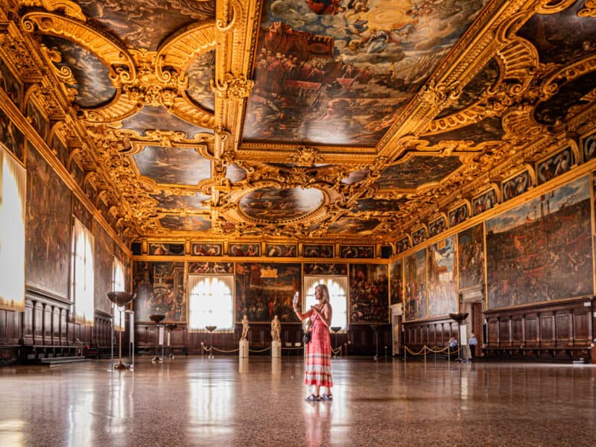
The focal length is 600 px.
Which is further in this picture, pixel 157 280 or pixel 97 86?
pixel 157 280

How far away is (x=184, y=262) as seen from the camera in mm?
38969

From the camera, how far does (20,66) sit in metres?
14.3

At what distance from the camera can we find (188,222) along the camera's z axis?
3531 centimetres

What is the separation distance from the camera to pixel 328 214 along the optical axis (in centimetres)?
3212

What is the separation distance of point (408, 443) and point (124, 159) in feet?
66.0

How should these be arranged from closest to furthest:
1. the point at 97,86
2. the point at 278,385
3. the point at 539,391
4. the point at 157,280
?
the point at 539,391 → the point at 278,385 → the point at 97,86 → the point at 157,280

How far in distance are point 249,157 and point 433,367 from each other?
376 inches

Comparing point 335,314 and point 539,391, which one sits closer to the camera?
point 539,391

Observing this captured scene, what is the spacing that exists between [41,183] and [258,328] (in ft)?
77.9

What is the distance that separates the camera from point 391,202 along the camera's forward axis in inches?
1171

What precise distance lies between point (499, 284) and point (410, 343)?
12.3m

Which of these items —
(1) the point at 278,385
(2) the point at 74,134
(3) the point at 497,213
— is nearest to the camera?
(1) the point at 278,385

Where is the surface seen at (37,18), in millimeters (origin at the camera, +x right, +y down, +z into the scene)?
(-5389, -4248, 12352)

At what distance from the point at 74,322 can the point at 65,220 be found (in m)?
3.82

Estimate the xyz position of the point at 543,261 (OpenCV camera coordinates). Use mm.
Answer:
(8586, 1316, 20875)

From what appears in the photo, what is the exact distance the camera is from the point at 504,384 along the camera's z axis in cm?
995

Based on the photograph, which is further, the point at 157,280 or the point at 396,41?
the point at 157,280

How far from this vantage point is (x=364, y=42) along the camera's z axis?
1349 centimetres

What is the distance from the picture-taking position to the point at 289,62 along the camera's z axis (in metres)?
14.3

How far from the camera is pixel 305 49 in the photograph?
1368 cm

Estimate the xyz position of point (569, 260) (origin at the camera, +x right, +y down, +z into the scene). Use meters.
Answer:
(8.74, 1.19, 19.22)

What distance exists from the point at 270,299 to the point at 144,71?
25.7 metres
